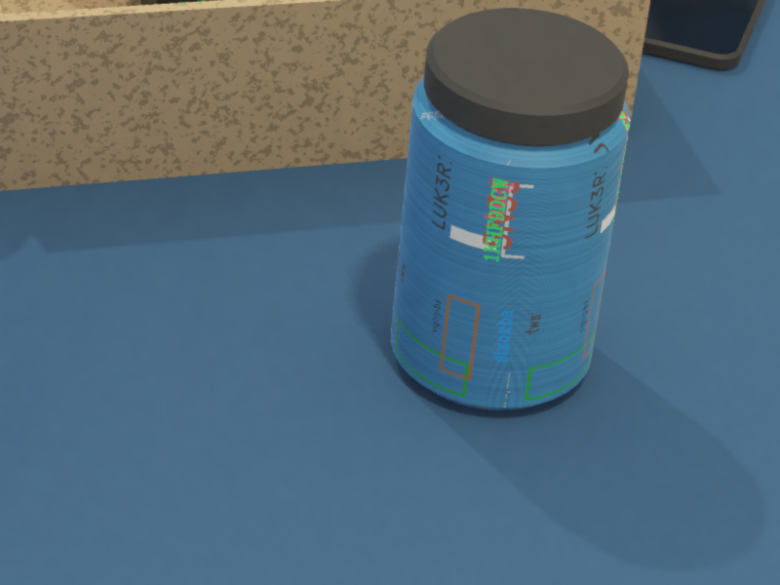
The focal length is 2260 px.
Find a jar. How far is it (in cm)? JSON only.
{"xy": [509, 207], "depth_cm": 73.2}
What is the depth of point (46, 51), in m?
0.843
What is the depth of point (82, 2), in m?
0.990
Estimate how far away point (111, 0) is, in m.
0.993
